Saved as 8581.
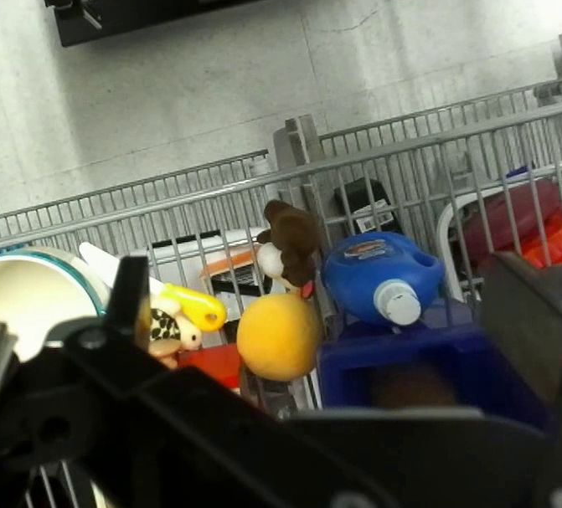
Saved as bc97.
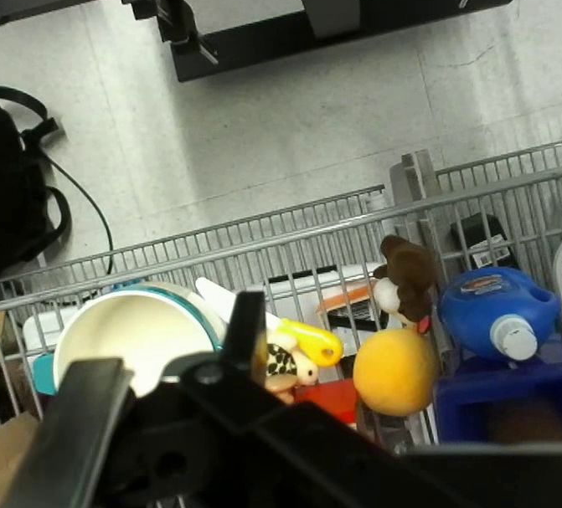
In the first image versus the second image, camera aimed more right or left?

right

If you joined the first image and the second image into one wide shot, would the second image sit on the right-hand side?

no

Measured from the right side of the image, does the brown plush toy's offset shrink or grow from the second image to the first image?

grow

